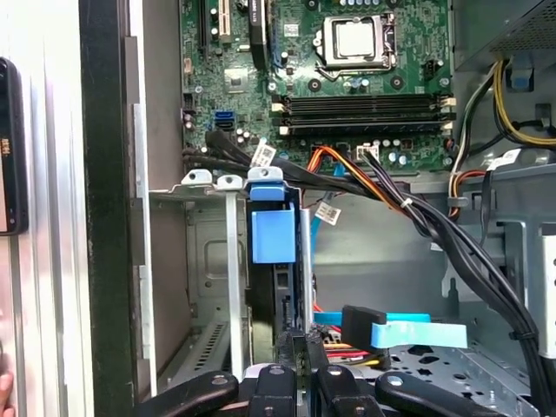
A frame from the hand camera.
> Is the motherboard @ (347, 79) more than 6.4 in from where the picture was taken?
Yes
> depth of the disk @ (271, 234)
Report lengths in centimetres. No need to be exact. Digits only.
17
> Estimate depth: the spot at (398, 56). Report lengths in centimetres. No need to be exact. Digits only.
31
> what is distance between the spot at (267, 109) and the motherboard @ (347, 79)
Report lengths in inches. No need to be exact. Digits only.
3
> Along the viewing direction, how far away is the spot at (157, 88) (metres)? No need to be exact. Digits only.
0.24
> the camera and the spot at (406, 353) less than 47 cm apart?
Yes
